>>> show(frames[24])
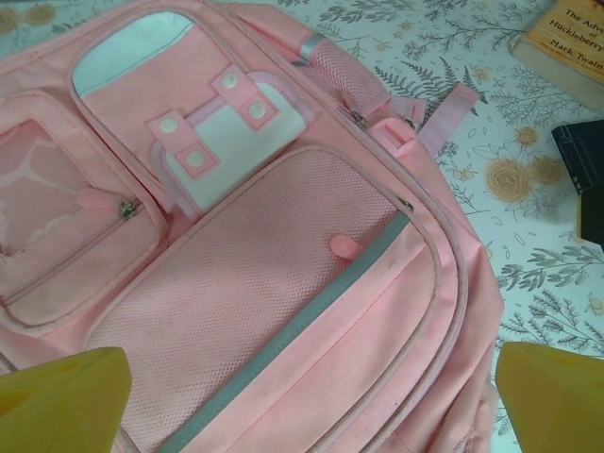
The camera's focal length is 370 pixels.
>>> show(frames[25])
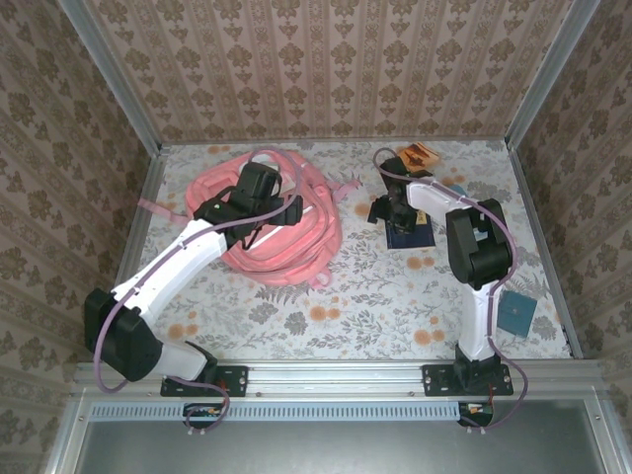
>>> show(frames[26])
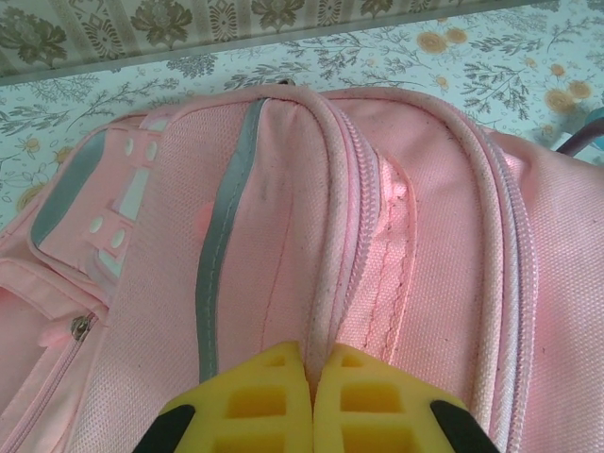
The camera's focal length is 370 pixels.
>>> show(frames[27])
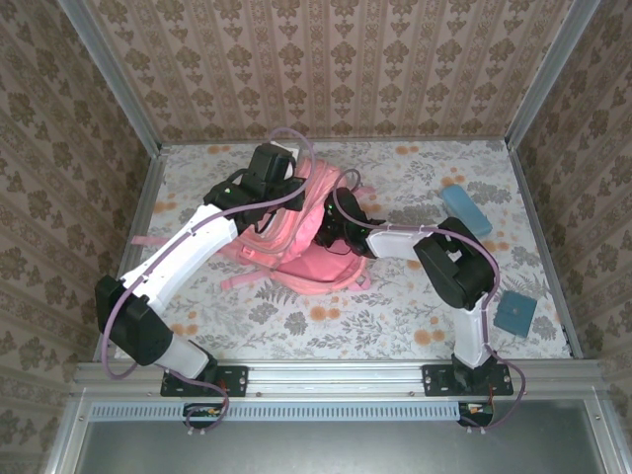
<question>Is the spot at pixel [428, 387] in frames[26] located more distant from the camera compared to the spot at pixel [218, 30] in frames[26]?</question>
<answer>nope</answer>
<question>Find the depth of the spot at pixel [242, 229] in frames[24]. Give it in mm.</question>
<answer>It's 250mm away.</answer>
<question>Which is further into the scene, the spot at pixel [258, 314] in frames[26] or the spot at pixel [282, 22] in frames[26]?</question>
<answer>The spot at pixel [282, 22] in frames[26] lies farther out.</answer>
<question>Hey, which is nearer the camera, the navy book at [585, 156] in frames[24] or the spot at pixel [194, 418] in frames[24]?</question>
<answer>The spot at pixel [194, 418] in frames[24].</answer>
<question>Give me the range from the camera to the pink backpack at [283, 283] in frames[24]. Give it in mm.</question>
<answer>232mm, roughly.</answer>
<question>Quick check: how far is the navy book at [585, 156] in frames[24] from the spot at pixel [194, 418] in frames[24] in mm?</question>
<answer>roughly 394mm</answer>
